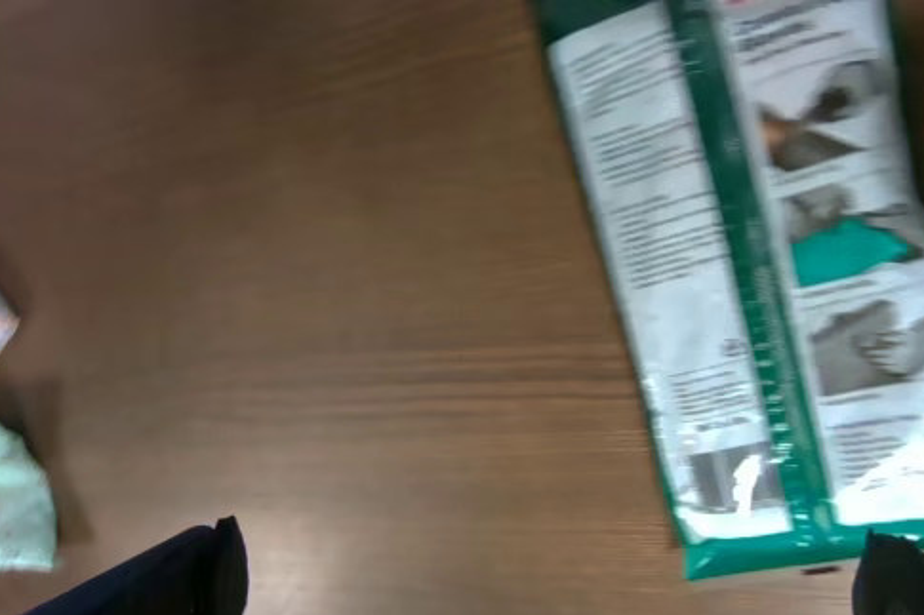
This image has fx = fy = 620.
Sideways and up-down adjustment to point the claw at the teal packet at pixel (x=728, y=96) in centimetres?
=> 8.2 cm to the right; 5.7 cm up
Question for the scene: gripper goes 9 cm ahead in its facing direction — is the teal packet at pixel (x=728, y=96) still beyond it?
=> yep
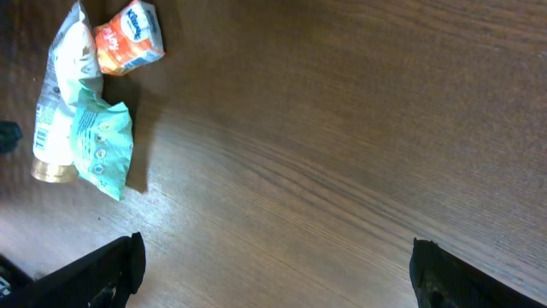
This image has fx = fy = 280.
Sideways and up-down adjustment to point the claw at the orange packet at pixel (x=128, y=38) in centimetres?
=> 14.6 cm to the left; 6.1 cm up
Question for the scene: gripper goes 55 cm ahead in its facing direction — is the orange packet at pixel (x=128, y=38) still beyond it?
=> nope
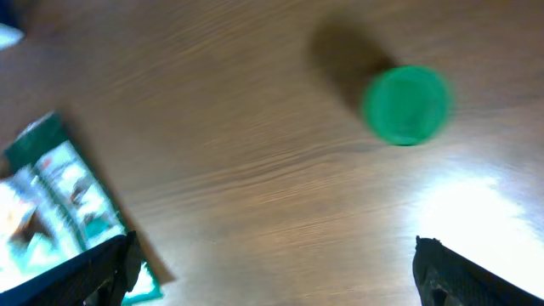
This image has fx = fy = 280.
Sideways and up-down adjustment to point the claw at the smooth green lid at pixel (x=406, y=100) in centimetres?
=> 11.0 cm to the right; 1.7 cm up
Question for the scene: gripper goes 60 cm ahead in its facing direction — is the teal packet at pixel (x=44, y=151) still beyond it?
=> nope
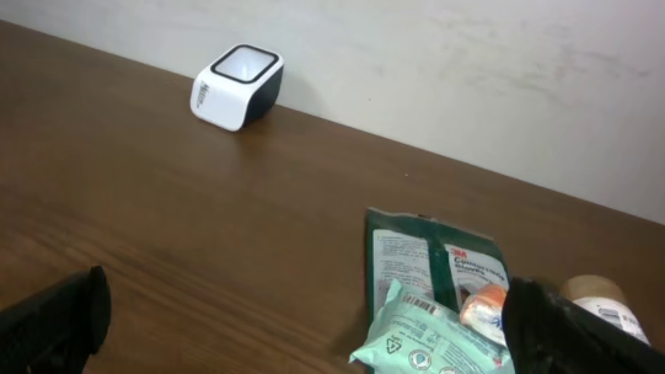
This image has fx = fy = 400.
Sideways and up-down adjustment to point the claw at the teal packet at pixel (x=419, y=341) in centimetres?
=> 7.6 cm to the right; 14.2 cm down
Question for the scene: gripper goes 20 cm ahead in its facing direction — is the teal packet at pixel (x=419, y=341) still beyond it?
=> nope
